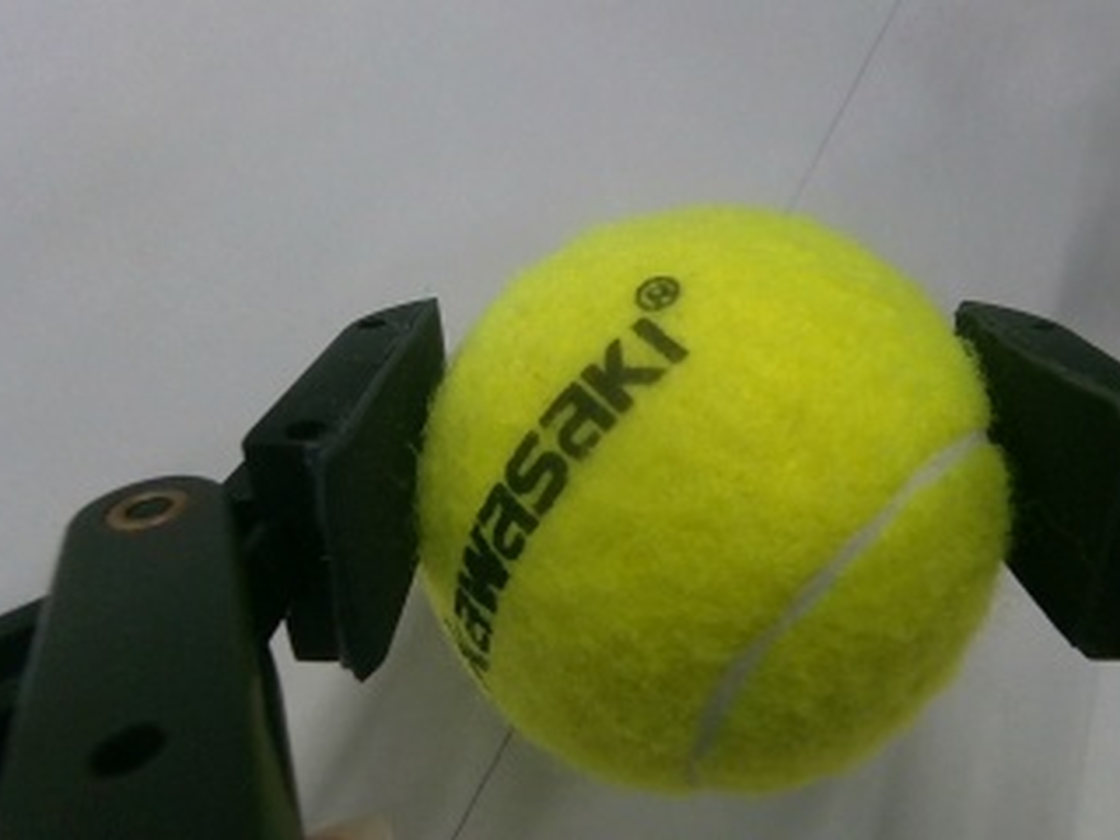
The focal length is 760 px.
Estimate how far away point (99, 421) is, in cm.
11.6
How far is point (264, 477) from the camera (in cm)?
7.5
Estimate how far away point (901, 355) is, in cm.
7.8
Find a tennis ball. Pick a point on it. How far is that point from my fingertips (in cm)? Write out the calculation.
Where the fingertips would meet: pixel (680, 387), depth: about 10.8 cm
Tennis ball: pixel (715, 484), depth: about 6.8 cm
Ahead = object depth - fingertip depth = 6.8 - 10.8 = -4.0 cm
Right of the fingertips: about 0.1 cm
Down from the fingertips: about 1.0 cm
Straight-line distance = sqrt(ahead^2 + right^2 + down^2) = sqrt((-4.0)^2 + 0.1^2 + 1.0^2) = 4.1 cm
